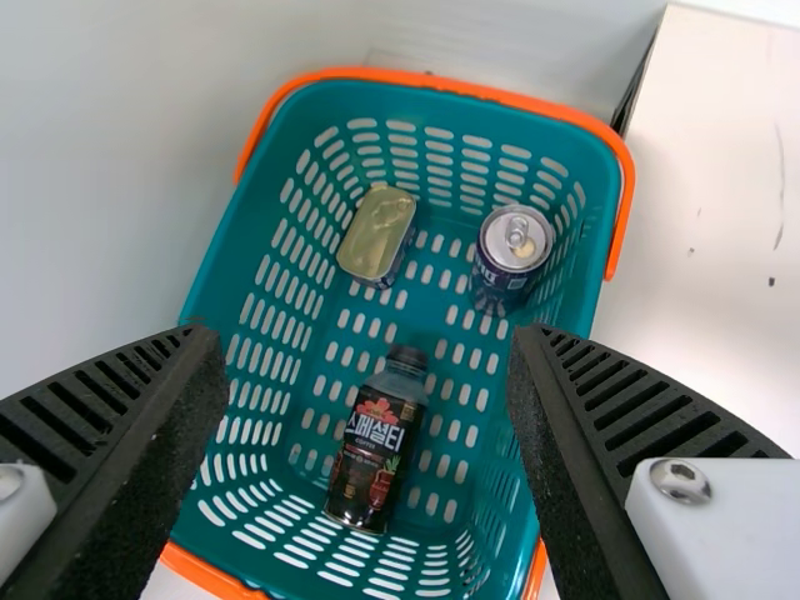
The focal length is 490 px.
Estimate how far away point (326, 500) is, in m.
0.425
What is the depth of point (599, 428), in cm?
8.5
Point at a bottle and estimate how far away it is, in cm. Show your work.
Position in the image: (378, 443)
Opposite edges: (350, 526), (408, 348)
Span in pixels = √((408 - 350)² + (526 - 348)²) = 187 px
Physical span ≈ 15.9 cm
Distance = focal length × physical span / span in pixels = 490 × 15.9 / 187 = 41.7 cm
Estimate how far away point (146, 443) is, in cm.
7.9
